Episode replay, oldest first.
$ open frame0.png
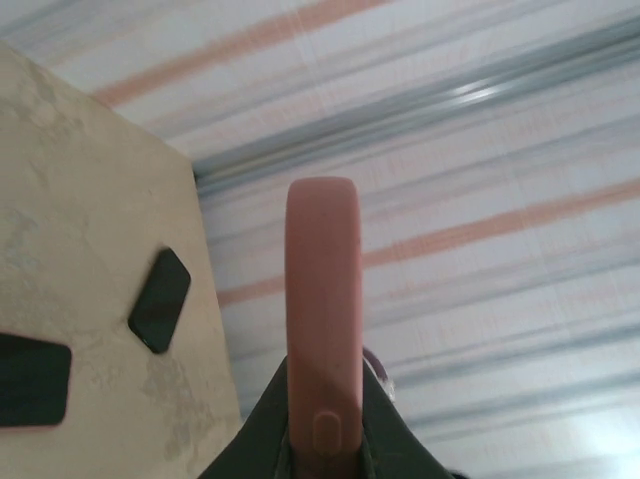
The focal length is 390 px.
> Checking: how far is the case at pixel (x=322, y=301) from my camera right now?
6.4 cm
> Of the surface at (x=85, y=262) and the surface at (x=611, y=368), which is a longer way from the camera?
the surface at (x=611, y=368)
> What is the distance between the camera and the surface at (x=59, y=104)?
45.2 cm
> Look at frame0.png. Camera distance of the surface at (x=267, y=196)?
78.8 cm
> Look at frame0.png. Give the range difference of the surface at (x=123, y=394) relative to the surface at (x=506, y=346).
-24.4 cm
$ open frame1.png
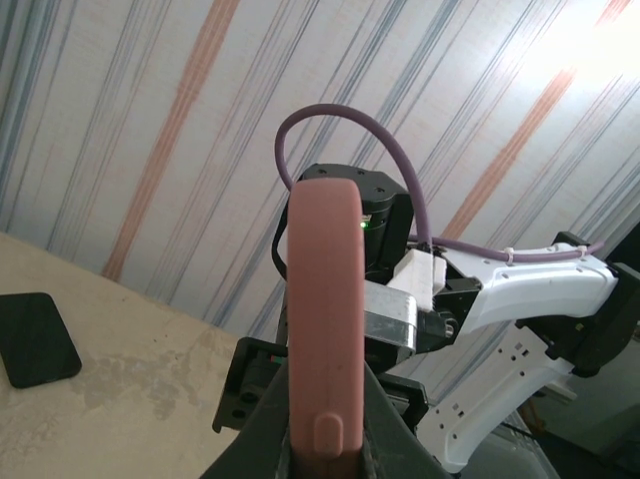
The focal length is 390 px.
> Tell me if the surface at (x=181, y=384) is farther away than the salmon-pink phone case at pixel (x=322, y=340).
yes
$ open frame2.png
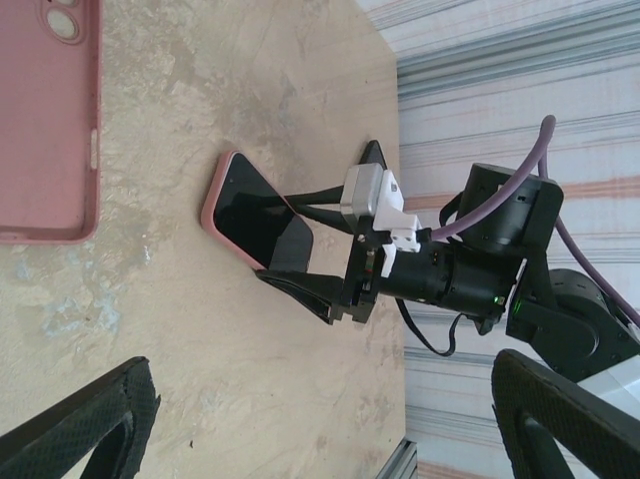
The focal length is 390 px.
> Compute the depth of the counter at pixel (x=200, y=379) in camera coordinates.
28.2 cm
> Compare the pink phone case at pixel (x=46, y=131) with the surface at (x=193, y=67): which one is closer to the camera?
the pink phone case at pixel (x=46, y=131)
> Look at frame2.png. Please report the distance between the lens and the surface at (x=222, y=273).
30.6 cm
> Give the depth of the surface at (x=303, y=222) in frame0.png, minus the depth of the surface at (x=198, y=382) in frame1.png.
-51.3 cm
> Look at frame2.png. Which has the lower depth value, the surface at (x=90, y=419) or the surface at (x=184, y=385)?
the surface at (x=90, y=419)
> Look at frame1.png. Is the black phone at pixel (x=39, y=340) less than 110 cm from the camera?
yes
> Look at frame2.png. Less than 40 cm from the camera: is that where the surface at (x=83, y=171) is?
yes
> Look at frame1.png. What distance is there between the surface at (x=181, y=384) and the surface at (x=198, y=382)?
2.8 cm
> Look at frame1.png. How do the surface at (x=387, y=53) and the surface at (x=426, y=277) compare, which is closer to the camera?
the surface at (x=426, y=277)
